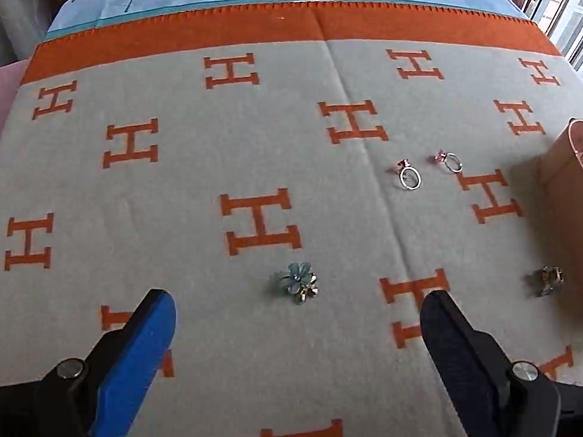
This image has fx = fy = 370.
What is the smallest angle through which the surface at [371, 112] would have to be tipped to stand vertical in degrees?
90 degrees

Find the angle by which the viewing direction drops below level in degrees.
63 degrees

